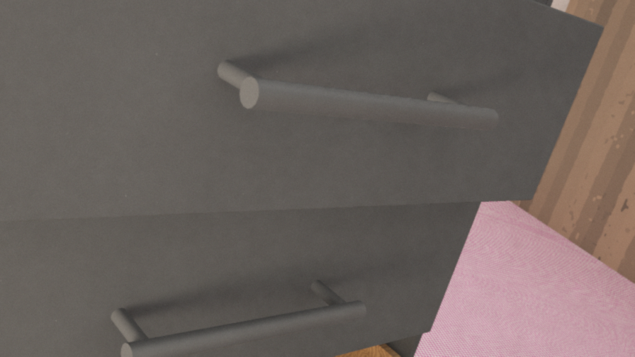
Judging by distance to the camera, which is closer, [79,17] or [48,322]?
[79,17]

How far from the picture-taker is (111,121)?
9.17 inches

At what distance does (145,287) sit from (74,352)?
4.3 centimetres

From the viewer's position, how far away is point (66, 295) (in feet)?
0.97

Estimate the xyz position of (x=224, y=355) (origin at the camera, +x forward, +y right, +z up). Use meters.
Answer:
(0.380, -0.053, -0.101)

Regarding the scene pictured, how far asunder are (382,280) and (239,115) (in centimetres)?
22.1

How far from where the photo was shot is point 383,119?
0.27m

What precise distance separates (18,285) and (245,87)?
0.14 metres

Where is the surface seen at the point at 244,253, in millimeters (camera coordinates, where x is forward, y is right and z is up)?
(356, -39, -40)

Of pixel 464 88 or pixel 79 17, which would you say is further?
pixel 464 88

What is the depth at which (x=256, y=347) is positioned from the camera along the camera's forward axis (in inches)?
15.58

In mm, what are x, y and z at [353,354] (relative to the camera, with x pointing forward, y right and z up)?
(574, 32, -152)

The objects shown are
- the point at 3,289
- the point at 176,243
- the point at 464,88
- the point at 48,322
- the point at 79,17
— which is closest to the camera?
the point at 79,17

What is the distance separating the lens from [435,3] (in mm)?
315

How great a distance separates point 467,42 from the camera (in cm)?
34.3

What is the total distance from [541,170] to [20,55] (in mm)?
350

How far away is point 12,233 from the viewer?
26.6cm

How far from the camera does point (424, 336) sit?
2512 millimetres

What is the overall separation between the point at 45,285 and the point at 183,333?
0.216 ft

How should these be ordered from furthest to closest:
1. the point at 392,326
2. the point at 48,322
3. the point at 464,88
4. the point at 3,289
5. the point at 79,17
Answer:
the point at 392,326
the point at 464,88
the point at 48,322
the point at 3,289
the point at 79,17

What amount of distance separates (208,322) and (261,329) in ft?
0.13

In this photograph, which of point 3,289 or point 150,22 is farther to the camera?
point 3,289

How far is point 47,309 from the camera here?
0.29 metres
